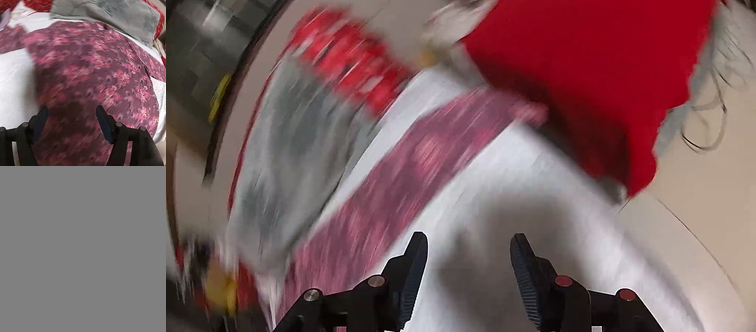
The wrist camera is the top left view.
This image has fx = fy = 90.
The distance of the white sheet at (1, 79) from the purple floral garment at (90, 70) is about 0.26 m.
The camera is separated from the purple floral garment at (90, 70) by 0.23 m.
From where the picture was taken, the white sheet at (1, 79) is about 0.18 m away.
In the real scene, the spot at (83, 87) and the spot at (67, 31) are separated by 0.19 m, point to point.
